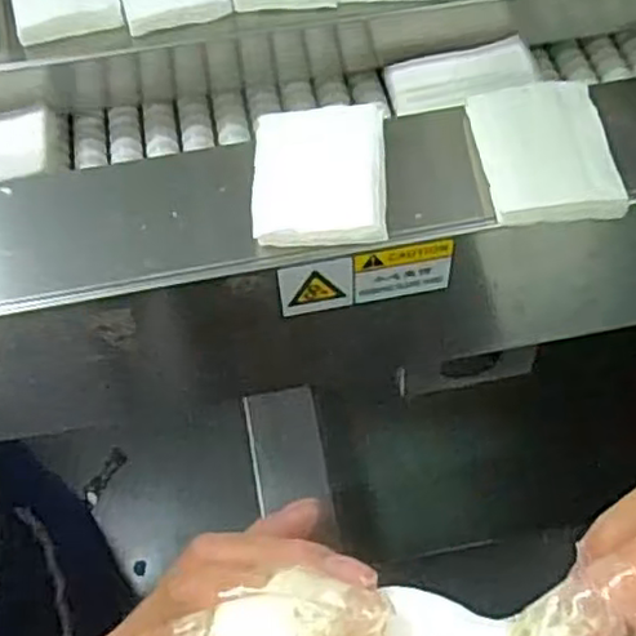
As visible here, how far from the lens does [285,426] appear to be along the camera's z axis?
1258 mm

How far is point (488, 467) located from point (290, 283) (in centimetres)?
88.6

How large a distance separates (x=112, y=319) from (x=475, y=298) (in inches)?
20.86

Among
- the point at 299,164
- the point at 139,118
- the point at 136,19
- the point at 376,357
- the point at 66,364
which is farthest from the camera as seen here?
the point at 376,357

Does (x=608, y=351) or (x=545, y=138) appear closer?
(x=545, y=138)

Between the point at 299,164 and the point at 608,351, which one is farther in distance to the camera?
the point at 608,351

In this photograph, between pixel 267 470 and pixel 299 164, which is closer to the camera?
pixel 299 164

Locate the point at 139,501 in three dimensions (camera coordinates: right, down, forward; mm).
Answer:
(-273, 280, 1265)

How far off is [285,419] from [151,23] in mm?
790

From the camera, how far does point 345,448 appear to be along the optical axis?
130.9 centimetres

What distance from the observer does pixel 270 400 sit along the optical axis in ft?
4.106

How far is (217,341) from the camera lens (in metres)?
1.266

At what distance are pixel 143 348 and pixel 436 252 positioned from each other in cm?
82.4

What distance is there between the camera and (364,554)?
1.303 metres

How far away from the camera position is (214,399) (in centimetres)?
129.2

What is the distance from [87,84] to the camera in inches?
24.70

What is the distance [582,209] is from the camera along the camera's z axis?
1.496 feet

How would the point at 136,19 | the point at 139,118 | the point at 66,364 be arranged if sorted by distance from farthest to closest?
the point at 66,364 > the point at 139,118 > the point at 136,19

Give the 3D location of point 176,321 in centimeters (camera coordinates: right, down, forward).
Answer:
(-21.4, 0.6, 123.7)

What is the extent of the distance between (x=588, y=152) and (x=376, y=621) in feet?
1.068

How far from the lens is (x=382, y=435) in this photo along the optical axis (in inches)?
51.41

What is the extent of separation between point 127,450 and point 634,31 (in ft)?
3.011

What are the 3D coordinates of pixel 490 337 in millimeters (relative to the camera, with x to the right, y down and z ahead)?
(248, 28, 1181)
